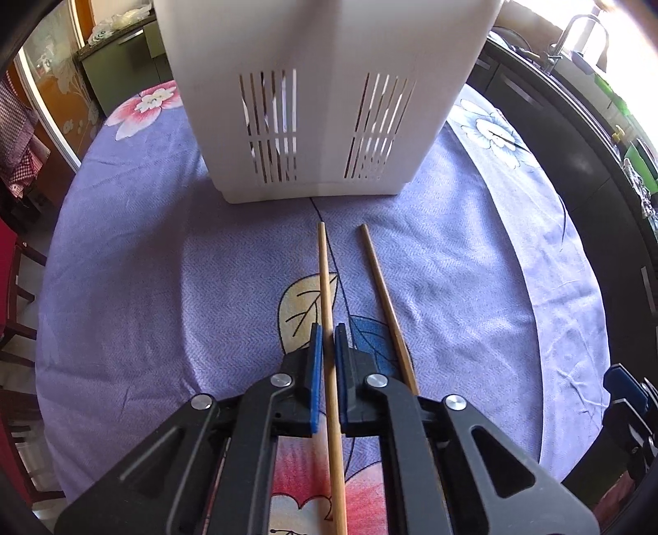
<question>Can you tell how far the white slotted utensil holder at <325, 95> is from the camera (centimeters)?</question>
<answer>~9 cm</answer>
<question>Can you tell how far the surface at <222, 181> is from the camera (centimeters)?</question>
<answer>~14 cm</answer>
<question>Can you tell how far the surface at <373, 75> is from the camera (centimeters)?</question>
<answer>~8 cm</answer>
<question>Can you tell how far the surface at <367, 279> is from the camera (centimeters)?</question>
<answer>~15 cm</answer>
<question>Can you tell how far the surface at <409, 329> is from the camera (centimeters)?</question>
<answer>~14 cm</answer>
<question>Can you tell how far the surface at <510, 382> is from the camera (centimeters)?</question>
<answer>~13 cm</answer>
